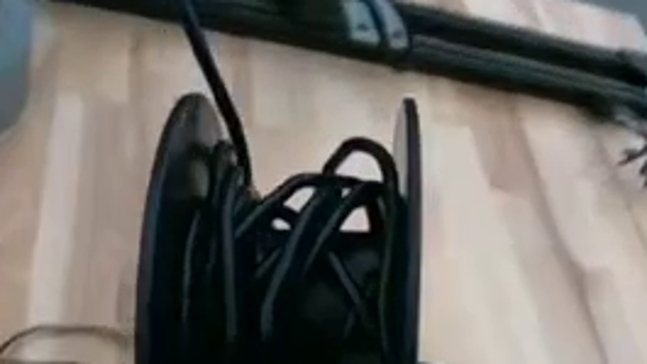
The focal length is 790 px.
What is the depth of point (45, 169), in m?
0.458
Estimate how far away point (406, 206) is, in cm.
11.7
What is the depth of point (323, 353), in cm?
11.8
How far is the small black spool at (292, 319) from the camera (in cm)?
10.8
